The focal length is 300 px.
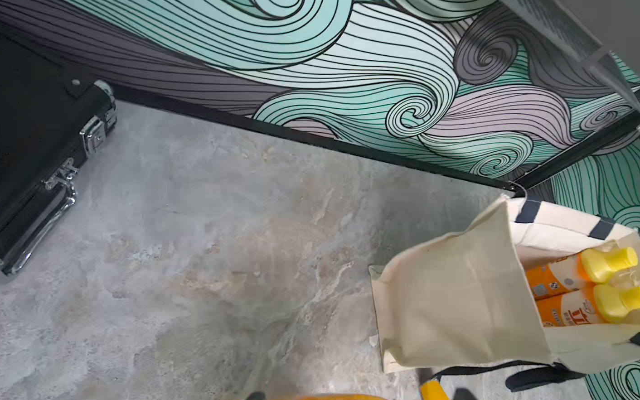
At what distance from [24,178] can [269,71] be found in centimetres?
29.4

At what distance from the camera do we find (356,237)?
1.618 feet

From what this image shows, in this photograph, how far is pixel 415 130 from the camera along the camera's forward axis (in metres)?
0.614

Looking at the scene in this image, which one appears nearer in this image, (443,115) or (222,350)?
(222,350)

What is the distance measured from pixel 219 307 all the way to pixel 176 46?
31.0 cm

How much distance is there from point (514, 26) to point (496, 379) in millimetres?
542

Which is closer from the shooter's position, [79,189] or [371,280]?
[79,189]

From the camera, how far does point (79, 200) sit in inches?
14.29

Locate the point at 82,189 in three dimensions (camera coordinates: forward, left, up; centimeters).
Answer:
(36.8, 25.3, 0.8)

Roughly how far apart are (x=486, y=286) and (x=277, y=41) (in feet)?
1.263

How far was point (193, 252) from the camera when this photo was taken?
0.384m

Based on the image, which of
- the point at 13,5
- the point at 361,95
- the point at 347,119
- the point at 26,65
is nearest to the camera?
the point at 26,65

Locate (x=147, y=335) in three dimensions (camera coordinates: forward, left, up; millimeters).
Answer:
(329, 175, -132)

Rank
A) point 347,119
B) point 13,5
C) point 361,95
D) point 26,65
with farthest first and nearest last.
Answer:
point 347,119
point 361,95
point 13,5
point 26,65

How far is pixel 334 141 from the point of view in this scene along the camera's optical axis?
0.584m

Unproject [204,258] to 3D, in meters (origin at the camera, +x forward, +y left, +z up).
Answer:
(0.386, 0.137, -0.068)

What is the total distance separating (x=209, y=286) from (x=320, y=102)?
31.7 centimetres

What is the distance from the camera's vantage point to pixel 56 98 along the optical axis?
0.337 meters

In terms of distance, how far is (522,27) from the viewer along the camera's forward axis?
442 millimetres

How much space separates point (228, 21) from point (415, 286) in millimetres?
387

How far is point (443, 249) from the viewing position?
1.085 feet

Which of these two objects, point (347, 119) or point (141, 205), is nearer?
point (141, 205)

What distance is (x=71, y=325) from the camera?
1.020 feet
